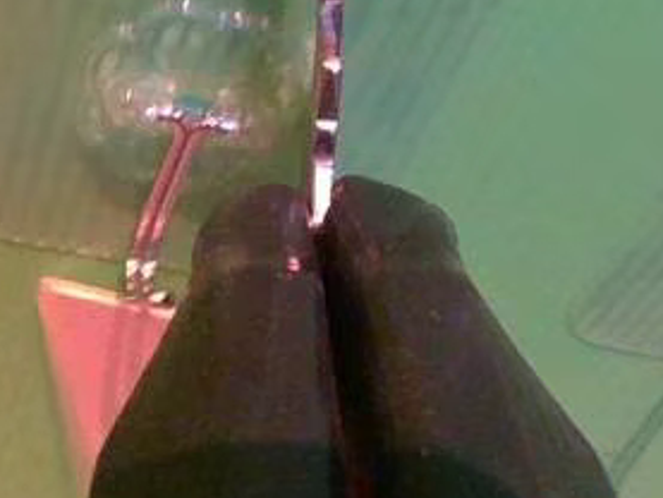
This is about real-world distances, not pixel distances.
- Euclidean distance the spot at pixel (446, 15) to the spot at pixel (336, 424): 6cm.
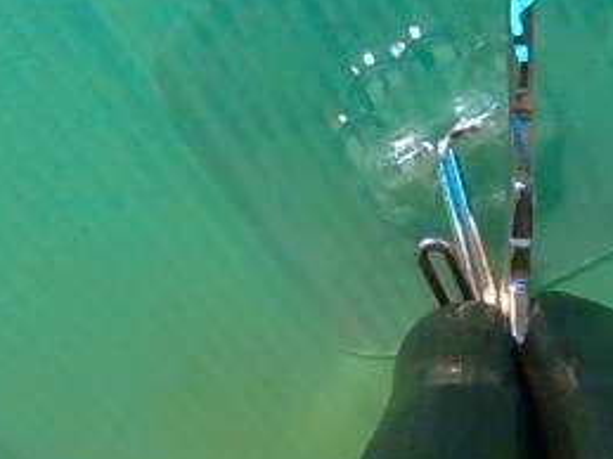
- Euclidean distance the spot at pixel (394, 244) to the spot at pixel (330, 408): 3cm.
